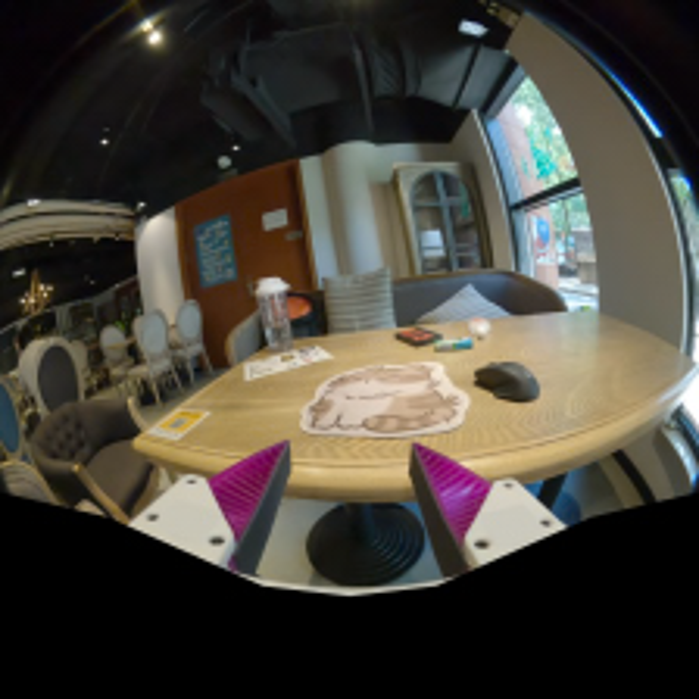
**Estimate, in the real 3D scene, the distance from the round black disc at 366,544 to the black mouse at 507,382.**
Roughly 0.90 metres in a straight line.

**Please compare the black mouse at 507,382 and the round black disc at 366,544 and say which is nearer to the camera.**
The black mouse.

**Compare the depth of the pale patterned mouse mat at 385,397 and pixel 372,419; which is closer to the camera?**
Pixel 372,419 is the nearer one.

**How far is pixel 157,185 from me, looking through this camera?**
Around 2.51 metres.

**What's the camera's distance to pixel 457,157?**
Estimated at 2.36 metres.

**What's the distance between the pale patterned mouse mat at 385,397 and pixel 457,157?**
Just about 3.20 metres.

**depth from camera for pixel 469,223**
Around 2.45 metres.

